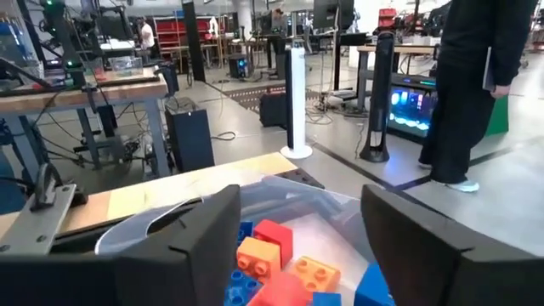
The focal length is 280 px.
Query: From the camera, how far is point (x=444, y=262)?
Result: Around 0.06 meters
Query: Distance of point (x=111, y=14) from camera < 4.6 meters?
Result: Yep
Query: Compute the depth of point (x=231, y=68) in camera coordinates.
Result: Around 5.16 meters
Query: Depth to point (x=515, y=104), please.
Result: Around 3.37 meters
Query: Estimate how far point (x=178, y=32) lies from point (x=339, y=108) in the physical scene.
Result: Around 3.03 meters
